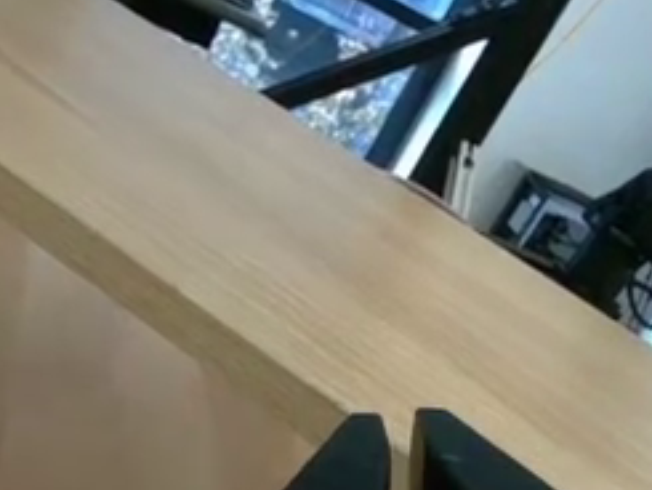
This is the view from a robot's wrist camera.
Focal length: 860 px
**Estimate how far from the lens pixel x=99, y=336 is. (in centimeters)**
The depth is 43.1 centimeters.

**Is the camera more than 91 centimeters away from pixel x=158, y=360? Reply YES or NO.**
NO

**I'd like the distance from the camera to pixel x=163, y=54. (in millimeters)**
It's roughly 366 millimeters from the lens.

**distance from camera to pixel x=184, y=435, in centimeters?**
The depth is 39.8 centimeters.

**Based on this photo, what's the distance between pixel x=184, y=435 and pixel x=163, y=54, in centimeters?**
17.2 centimeters or so.

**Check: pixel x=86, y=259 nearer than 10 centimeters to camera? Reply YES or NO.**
NO

